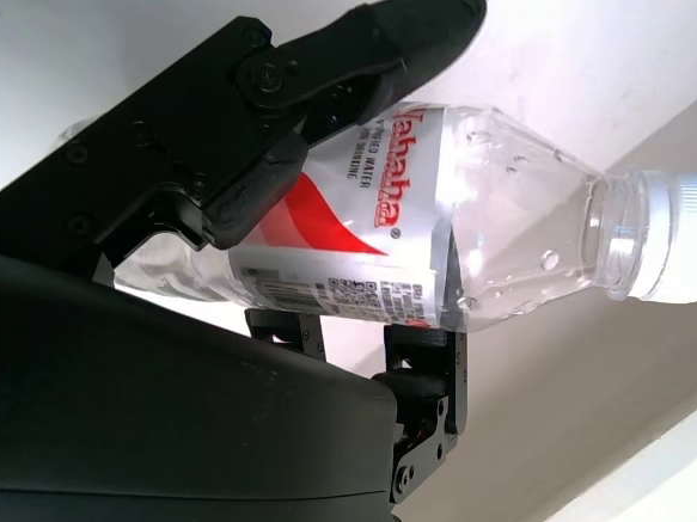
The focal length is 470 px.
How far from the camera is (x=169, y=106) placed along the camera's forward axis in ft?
0.25

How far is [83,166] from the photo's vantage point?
0.230 feet

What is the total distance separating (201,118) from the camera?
0.08 meters

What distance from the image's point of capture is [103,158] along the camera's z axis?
71 mm

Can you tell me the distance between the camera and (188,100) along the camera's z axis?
7.7 centimetres

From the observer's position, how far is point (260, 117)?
0.263 ft

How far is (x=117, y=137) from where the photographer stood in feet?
0.24
